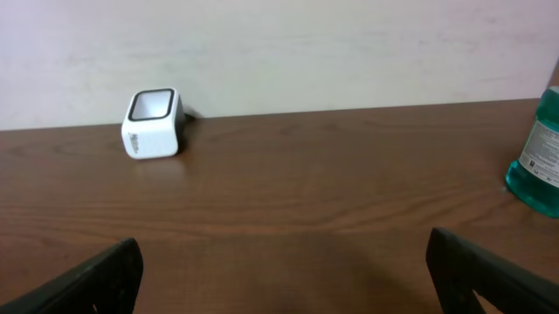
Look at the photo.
From the camera, how far is the point at (x=201, y=112)? [cm] Number only.
62
From the camera, how far is the point at (x=277, y=14)? [cm] Number only.
51
From the camera, how far is the point at (x=187, y=91)? [cm] Number only.
59
From the camera, how far is the point at (x=352, y=84)? [cm] Number only.
58
From the camera, how far is the point at (x=99, y=242)? [cm] Number only.
33
From the camera, how far is the point at (x=337, y=120)? [cm] Number only.
57
Camera-to-point at (x=94, y=202) range? [cm] Number only.
39
Please compute the straight-line distance between the point at (x=201, y=112) and the point at (x=337, y=120). [cm] Number only.
29
